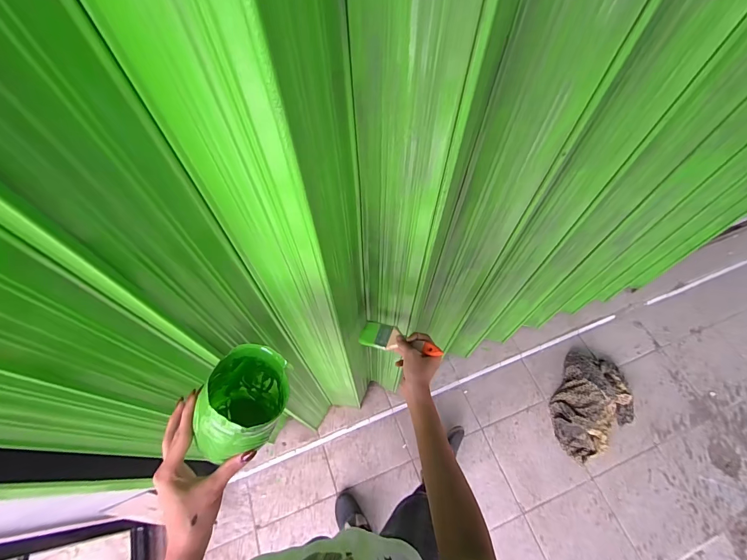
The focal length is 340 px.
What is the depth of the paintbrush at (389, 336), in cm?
63.9
